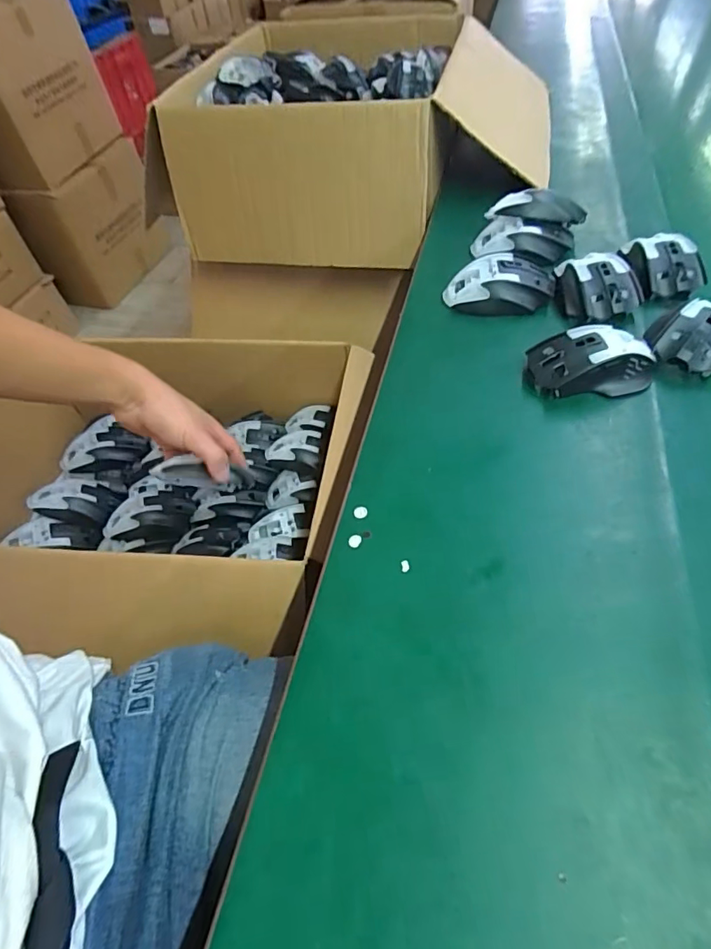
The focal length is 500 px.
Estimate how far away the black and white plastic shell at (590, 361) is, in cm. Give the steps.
Edges: (524, 361), (657, 361)
Real size ≈ 12.1 cm
Size in pixels = 657 - 524 = 133 px
Depth = focal length × real size / size in pixels = 500 × 12.1 / 133 = 45.5 cm
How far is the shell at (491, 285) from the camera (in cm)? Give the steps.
Edges: (443, 291), (554, 291)
Real size ≈ 12.1 cm
Size in pixels = 554 - 443 = 111 px
Depth = focal length × real size / size in pixels = 500 × 12.1 / 111 = 54.5 cm
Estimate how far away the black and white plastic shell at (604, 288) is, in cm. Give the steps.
Edges: (554, 289), (641, 289)
Real size ≈ 9.0 cm
Size in pixels = 641 - 554 = 87 px
Depth = focal length × real size / size in pixels = 500 × 9.0 / 87 = 51.7 cm
